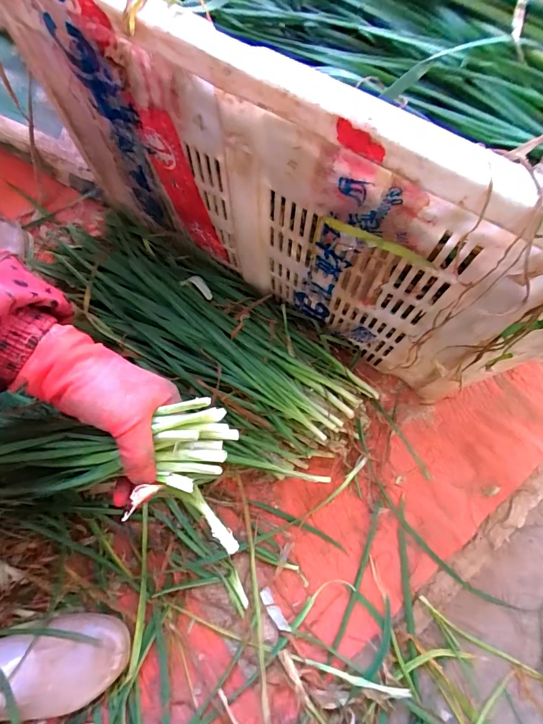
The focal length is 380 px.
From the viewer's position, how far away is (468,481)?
0.48 meters

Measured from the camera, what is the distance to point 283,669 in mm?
401

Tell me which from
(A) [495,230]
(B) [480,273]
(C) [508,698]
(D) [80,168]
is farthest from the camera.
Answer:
(D) [80,168]

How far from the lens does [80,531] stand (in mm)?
451

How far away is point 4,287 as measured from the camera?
0.24m

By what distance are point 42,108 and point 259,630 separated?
2.453 ft

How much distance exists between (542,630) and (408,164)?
52.7cm

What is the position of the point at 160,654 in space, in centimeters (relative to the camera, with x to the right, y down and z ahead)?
(-12.2, 32.0, 41.7)

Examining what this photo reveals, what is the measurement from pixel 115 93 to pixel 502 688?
2.320 ft

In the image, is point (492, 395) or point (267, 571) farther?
point (492, 395)

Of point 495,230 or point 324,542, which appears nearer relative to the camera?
point 495,230

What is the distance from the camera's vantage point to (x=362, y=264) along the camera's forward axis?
34.0cm

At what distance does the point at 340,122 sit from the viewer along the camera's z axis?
218mm

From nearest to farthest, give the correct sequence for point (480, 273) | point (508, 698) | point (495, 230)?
point (495, 230) < point (480, 273) < point (508, 698)

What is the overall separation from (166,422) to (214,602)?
10.52 inches

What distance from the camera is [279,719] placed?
0.40 m

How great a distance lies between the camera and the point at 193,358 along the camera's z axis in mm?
485

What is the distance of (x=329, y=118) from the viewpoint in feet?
0.72

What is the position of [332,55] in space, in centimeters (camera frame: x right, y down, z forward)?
(4.4, -22.0, 27.4)

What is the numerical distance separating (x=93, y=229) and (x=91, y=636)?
1.777 ft

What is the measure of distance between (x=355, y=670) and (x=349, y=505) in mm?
164

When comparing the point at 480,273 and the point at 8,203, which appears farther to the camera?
the point at 8,203

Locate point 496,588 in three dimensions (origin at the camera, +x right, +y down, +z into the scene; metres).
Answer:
(0.264, 0.267, 0.448)
